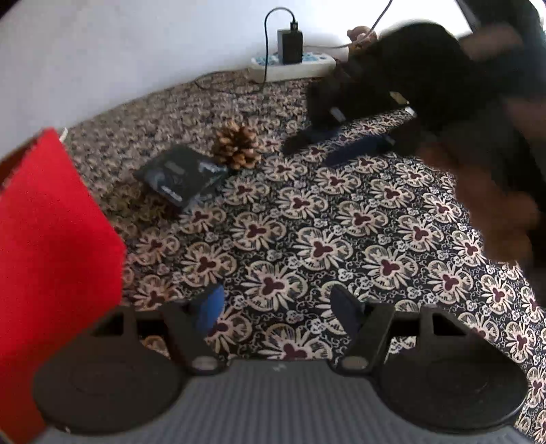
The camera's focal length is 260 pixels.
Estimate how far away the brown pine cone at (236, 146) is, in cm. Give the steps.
Real span ≈ 4.1 cm
Endpoints: (227, 166), (246, 126)
Span in pixels = sqrt((246 - 227)^2 + (166 - 126)^2) = 44 px
Distance from the camera = focal length * real span / span in pixels = 260 * 4.1 / 44 = 24.2 cm
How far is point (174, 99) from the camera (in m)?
0.39
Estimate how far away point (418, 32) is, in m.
0.06
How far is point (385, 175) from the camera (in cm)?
23.8
